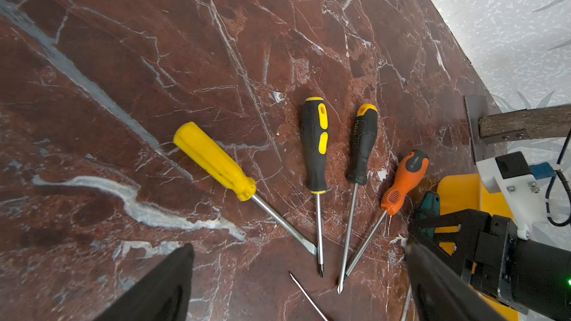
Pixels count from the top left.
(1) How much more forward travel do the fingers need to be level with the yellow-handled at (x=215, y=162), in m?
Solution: 0.070
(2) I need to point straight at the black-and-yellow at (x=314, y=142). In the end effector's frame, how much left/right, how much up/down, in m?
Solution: right by 0.015 and down by 0.022
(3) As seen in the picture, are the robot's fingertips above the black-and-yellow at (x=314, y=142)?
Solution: no
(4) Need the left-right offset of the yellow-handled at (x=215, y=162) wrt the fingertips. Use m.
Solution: left by 0.056
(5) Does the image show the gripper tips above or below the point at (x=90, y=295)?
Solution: above
